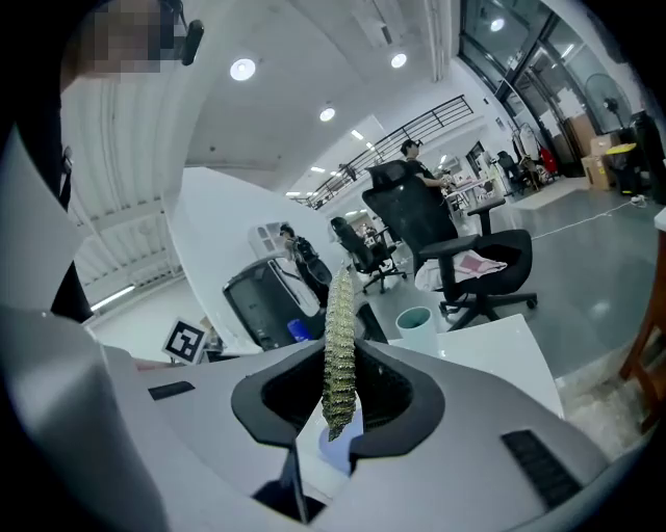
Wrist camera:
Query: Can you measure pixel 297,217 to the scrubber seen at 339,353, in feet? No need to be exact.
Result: 14
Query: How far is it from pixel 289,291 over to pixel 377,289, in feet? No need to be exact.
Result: 4
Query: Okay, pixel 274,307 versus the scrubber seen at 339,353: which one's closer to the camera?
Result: scrubber seen at 339,353
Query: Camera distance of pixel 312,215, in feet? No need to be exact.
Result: 15
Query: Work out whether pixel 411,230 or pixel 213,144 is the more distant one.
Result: pixel 213,144
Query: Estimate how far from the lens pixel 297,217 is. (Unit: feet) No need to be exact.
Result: 13
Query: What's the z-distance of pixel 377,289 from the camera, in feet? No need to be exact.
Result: 7
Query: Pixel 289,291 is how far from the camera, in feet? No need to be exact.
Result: 5
